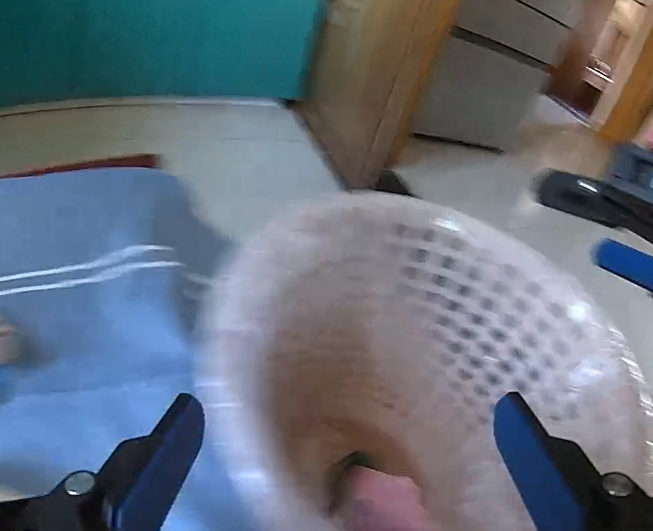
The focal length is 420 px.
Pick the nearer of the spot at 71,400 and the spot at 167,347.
That would be the spot at 71,400.

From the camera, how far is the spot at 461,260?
34.4 cm from the camera.

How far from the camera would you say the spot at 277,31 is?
135.9 cm, roughly.

